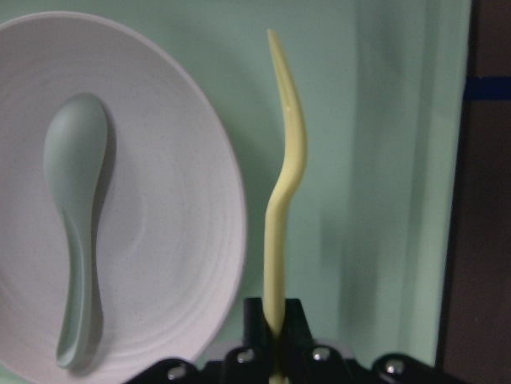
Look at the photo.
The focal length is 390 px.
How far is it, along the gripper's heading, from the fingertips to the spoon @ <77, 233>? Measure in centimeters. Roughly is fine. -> About 5 centimeters
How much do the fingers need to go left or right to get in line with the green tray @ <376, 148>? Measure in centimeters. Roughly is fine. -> 5 centimeters right
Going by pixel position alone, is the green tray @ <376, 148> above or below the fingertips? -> Above
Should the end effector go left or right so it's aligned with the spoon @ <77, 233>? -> Left
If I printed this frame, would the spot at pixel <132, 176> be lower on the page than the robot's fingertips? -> No
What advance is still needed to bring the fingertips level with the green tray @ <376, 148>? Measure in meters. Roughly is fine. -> About 0.03 meters
